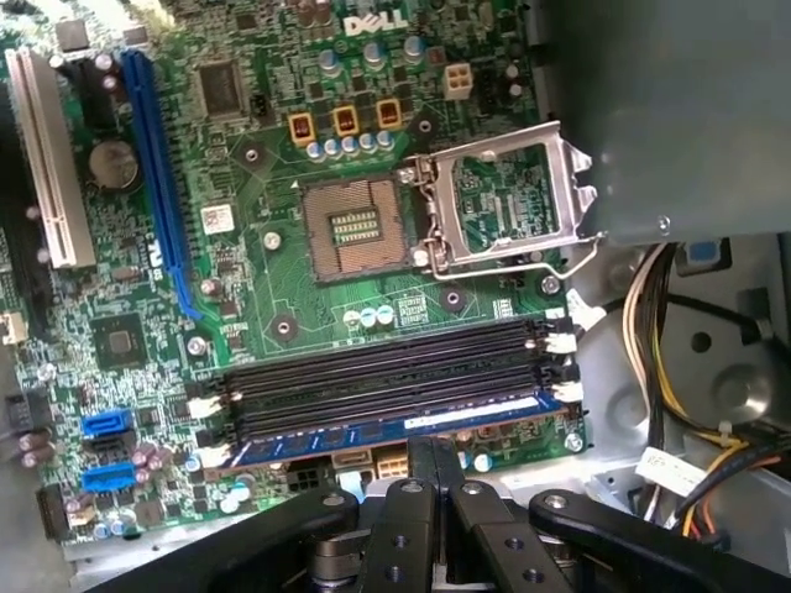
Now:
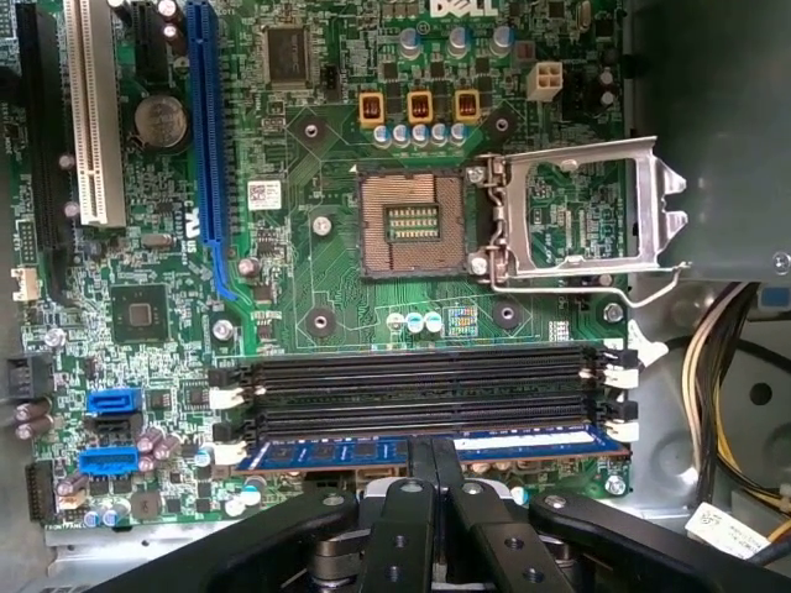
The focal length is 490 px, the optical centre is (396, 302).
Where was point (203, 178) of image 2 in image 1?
[158, 212]
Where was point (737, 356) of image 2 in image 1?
[671, 310]
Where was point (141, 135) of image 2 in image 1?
[97, 179]
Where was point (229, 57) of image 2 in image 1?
[168, 98]
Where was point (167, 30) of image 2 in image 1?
[106, 82]
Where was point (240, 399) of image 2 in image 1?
[218, 406]
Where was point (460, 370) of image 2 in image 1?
[416, 355]
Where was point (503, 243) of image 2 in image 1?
[438, 235]
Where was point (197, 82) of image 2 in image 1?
[140, 125]
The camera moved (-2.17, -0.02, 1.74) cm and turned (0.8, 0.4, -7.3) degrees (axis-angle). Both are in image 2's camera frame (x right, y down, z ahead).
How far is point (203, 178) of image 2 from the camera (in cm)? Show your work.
In image 1: (158, 212)
Lens distortion: small
Corrected for the turn = (158, 212) rotated by (-0.8, -0.4, 7.3) degrees = (167, 189)
Shift in x = 167 - 203 = -36 px
Pixels from centre = 167 - 396 = -229 px
Depth = (focal length · move right - pixels from centre · move ahead) / shift = (490 · (-2.17) - (-229) · 1.74) / (-36) = (-1063.3 - (-398.46)) / (-36) = -664.84 / (-36) = 18.5 cm
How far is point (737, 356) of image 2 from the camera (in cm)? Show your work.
In image 1: (671, 310)
Lens distortion: small
Corrected for the turn = (671, 310) rotated by (-0.8, -0.4, 7.3) degrees = (663, 351)
Shift in x = 663 - 737 = -74 px
Pixels from centre = 663 - 396 = 267 px
Depth = (focal length · move right - pixels from centre · move ahead) / shift = (490 · (-2.17) - 267 · 1.74) / (-74) = (-1063.3 - 464.58) / (-74) = -1527.88 / (-74) = 20.6 cm
